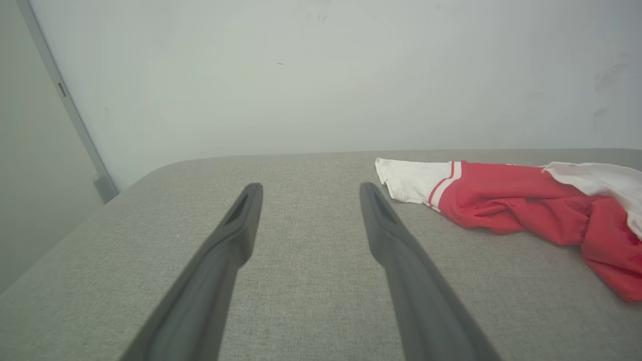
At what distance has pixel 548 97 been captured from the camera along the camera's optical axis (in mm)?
600

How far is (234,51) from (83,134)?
532mm

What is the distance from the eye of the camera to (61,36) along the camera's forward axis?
1.909 feet

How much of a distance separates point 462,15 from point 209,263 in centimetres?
69.4

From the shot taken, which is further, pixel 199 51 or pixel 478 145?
pixel 478 145

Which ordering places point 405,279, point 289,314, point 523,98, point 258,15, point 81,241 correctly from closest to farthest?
point 405,279, point 289,314, point 81,241, point 258,15, point 523,98

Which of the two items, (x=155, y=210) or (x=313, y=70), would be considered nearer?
(x=155, y=210)

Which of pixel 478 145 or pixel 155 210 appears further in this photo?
pixel 478 145

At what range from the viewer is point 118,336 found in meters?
0.201

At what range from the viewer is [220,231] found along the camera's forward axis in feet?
0.253

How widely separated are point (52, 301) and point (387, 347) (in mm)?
331

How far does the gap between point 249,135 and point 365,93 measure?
13.31 inches

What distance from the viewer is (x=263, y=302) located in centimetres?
21.9

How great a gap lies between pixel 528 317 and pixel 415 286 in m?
0.216

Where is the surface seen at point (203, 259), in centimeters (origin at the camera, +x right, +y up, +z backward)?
(-3.1, -2.4, -6.7)

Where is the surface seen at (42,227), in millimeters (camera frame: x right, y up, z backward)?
(-698, -137, -587)

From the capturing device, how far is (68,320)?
0.215m

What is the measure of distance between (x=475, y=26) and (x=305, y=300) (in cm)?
66.3

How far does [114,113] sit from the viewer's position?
683mm

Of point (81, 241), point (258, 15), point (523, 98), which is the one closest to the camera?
point (81, 241)

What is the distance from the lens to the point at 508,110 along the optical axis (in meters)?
0.623

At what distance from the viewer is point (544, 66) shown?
0.566m

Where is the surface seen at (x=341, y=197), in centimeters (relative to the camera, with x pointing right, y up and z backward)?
(3.4, -3.3, -34.3)
